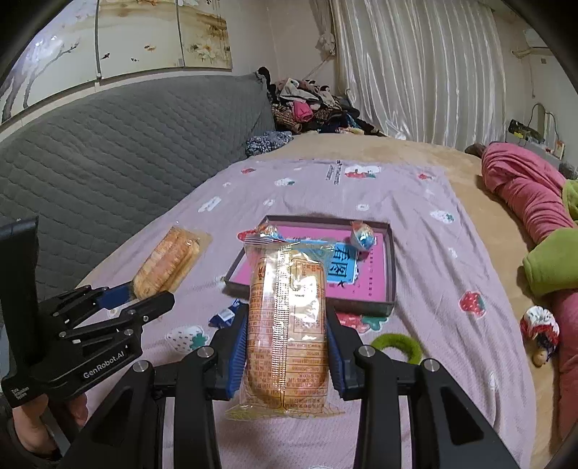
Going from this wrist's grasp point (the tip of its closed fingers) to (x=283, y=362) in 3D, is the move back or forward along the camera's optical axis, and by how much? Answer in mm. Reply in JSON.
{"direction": "back", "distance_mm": 44}

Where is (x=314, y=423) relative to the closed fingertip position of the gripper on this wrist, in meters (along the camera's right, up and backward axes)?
(0.032, -0.168, -0.077)

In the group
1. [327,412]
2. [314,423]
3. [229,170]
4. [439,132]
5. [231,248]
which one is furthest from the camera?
[439,132]

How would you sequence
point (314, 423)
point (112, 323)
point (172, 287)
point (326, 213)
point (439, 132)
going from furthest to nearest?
1. point (439, 132)
2. point (326, 213)
3. point (314, 423)
4. point (172, 287)
5. point (112, 323)

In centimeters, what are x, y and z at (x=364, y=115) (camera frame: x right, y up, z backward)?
(84.3, 148.3, -197.4)

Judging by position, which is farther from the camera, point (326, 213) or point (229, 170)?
point (229, 170)

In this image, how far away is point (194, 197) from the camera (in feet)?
2.435

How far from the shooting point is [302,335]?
91 mm

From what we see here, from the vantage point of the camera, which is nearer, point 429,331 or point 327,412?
point 327,412

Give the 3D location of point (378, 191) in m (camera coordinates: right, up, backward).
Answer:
(0.284, 0.191, -0.632)

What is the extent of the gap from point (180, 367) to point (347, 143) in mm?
1396

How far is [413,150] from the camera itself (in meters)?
1.049

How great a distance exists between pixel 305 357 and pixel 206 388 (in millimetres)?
43

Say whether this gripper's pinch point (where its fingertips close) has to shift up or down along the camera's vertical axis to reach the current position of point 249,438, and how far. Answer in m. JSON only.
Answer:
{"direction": "down", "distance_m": 0.188}

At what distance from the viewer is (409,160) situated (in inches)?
35.37

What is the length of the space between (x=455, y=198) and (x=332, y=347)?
2.432 ft

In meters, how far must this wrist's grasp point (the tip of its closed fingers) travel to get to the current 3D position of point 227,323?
0.233

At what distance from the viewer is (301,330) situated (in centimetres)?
9.2

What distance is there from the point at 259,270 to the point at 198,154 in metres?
1.025

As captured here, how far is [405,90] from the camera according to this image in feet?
5.391

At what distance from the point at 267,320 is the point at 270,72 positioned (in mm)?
2684

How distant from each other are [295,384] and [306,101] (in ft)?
6.698

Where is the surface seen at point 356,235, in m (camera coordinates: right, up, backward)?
(0.137, 0.033, -0.421)

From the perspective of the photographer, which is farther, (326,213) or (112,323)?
(326,213)

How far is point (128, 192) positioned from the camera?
0.619 m

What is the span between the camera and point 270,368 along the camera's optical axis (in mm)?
85

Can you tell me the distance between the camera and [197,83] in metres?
0.874
